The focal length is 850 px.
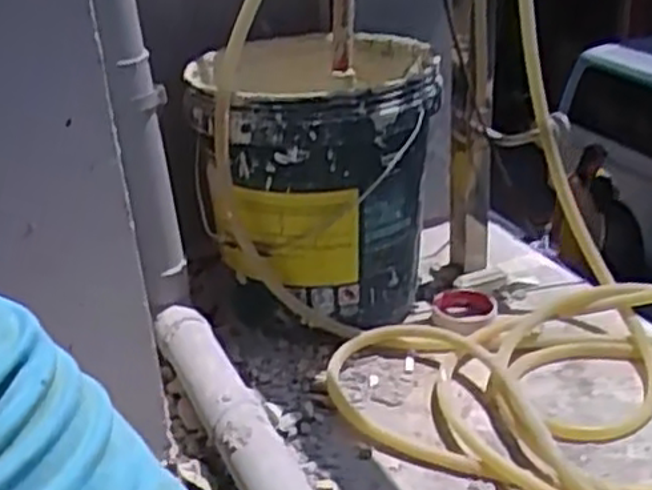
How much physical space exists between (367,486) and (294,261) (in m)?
0.285

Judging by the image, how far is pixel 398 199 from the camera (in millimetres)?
1014

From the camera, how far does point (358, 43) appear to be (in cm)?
117.4

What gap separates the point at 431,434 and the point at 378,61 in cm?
54.5

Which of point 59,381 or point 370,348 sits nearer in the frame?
point 59,381

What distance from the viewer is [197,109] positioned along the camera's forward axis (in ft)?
3.223

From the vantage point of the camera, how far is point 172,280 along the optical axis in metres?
0.983

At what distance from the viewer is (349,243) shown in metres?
0.993

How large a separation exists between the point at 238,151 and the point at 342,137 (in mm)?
122

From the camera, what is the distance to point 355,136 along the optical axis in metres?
0.938

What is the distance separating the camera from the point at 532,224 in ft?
4.266

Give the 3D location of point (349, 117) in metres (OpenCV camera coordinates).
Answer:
(0.025, -0.136, 0.921)

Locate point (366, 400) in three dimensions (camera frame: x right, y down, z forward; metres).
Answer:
(0.047, 0.178, 0.974)

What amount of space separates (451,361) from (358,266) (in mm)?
158

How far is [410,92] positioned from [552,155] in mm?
278

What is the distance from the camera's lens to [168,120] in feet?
3.291

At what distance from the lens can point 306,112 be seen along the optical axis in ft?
2.972

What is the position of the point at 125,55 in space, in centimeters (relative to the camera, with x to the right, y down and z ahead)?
(-20.1, -19.0, 85.1)

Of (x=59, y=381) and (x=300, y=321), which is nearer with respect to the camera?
(x=59, y=381)

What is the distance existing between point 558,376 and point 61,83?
0.663 metres

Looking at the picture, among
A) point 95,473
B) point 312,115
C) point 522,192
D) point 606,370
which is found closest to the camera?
point 95,473

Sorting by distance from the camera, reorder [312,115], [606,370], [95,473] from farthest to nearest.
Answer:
[606,370]
[312,115]
[95,473]

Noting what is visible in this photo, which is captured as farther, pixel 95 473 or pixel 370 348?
pixel 370 348
